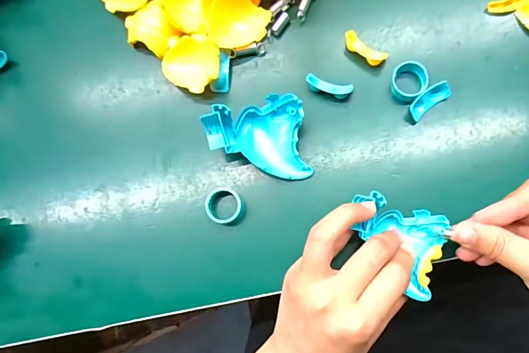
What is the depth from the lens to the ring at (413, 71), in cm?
27.8
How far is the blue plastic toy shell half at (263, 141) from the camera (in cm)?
26.9
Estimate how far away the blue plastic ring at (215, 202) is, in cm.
27.6
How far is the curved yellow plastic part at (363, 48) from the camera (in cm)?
28.4
